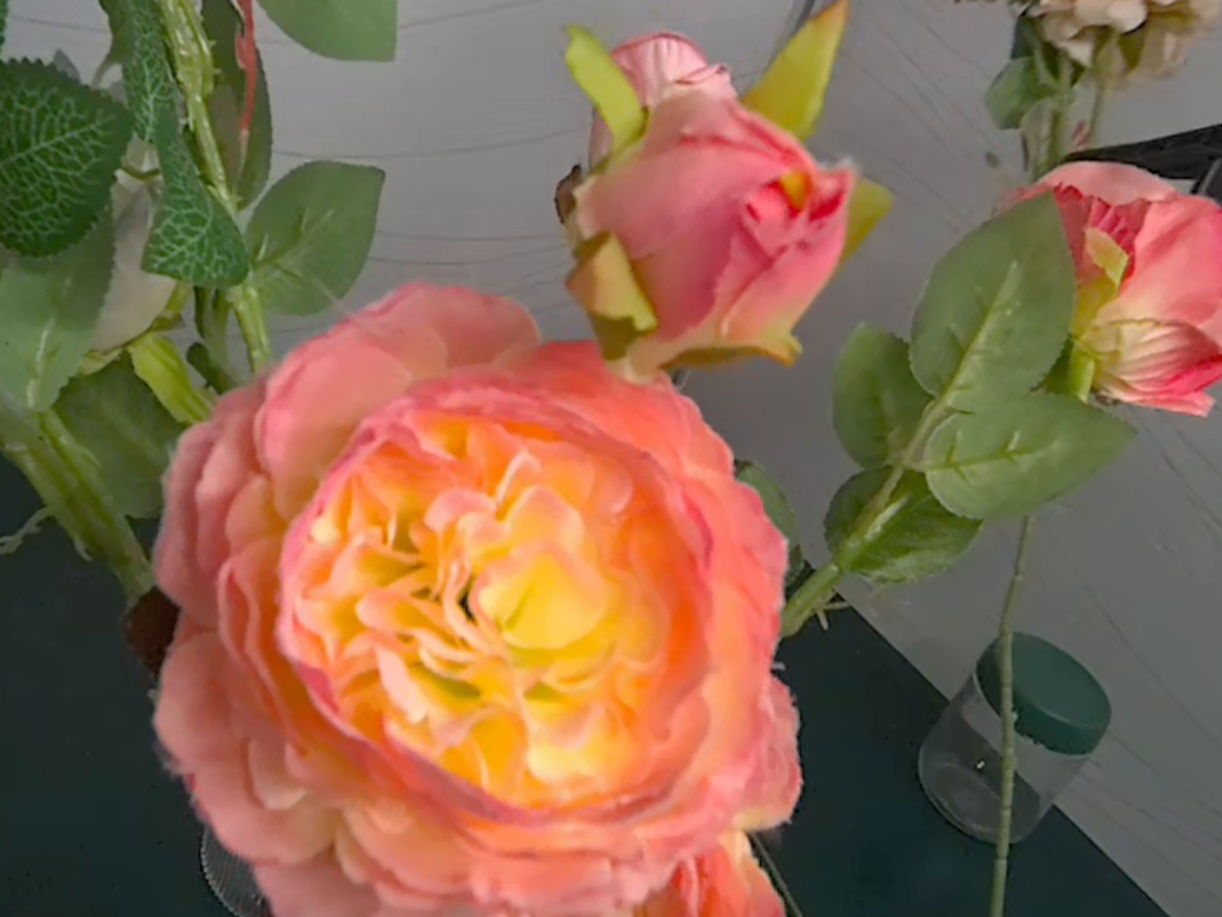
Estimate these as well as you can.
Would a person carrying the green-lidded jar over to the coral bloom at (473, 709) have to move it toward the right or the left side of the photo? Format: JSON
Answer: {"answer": "left"}
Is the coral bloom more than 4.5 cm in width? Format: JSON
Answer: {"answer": true}
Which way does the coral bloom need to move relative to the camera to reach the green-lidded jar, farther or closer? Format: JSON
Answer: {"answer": "farther"}
